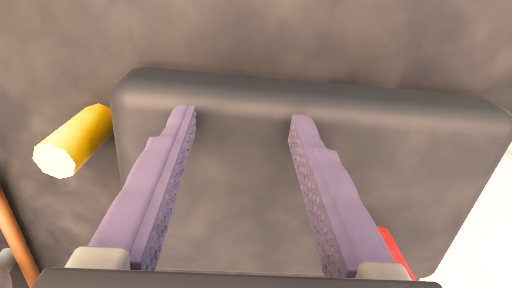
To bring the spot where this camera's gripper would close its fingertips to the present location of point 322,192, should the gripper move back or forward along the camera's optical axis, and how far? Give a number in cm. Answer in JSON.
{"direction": "back", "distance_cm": 6.1}

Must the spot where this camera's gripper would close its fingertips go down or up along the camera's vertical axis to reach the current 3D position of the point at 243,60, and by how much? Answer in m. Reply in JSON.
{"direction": "up", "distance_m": 0.047}

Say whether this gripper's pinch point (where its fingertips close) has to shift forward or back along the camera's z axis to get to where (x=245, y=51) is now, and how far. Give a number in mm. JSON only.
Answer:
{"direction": "forward", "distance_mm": 40}

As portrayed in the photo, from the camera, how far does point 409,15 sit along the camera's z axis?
0.658 ft

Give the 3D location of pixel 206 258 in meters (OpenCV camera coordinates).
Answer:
(-0.038, 0.088, 0.236)

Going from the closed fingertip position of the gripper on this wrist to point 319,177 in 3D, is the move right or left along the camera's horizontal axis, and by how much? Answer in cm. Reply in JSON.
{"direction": "right", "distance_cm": 3.1}

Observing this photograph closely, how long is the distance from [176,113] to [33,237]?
0.789 ft

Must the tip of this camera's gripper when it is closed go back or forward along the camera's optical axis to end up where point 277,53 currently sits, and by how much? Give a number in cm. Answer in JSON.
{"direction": "forward", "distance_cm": 4.2}

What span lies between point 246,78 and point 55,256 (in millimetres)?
265

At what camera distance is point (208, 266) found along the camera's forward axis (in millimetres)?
240

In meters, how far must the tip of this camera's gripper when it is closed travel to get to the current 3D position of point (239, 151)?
0.027

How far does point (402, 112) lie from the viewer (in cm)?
18.5

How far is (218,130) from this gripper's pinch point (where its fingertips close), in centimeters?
2.1

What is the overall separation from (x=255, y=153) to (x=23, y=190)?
0.692ft

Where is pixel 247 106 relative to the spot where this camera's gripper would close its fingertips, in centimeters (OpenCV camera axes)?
(0.2, -1.1, 0.9)

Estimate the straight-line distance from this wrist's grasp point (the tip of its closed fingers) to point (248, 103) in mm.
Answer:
16

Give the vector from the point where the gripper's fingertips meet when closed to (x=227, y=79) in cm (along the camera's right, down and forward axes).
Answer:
(-1.1, -2.9, 2.3)

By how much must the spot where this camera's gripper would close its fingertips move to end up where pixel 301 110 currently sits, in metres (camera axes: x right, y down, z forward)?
(0.034, -0.009, 0.011)

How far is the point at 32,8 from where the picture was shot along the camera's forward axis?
0.190 meters

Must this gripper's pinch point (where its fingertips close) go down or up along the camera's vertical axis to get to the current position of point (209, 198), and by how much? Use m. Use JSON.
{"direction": "down", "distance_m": 0.048}
